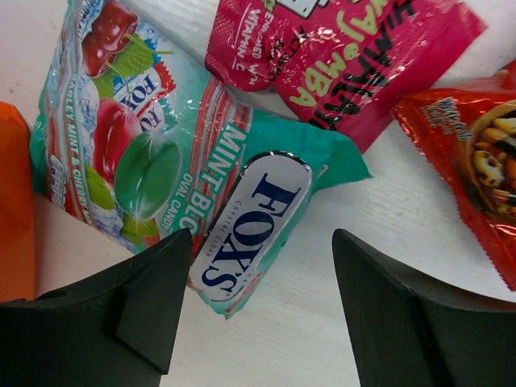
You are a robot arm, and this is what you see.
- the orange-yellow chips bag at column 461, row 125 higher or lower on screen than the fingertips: higher
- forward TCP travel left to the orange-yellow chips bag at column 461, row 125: 0.021 m
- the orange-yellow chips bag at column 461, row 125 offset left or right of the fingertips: right: 0.080 m
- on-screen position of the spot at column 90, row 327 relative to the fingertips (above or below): below
